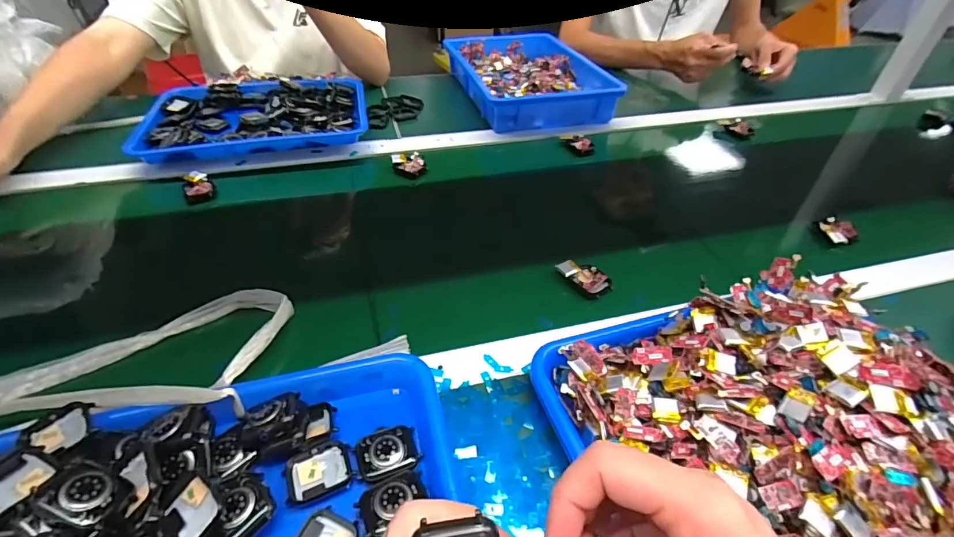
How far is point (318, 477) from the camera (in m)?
0.327
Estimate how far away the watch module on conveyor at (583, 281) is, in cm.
50.6
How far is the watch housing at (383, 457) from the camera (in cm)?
34.0
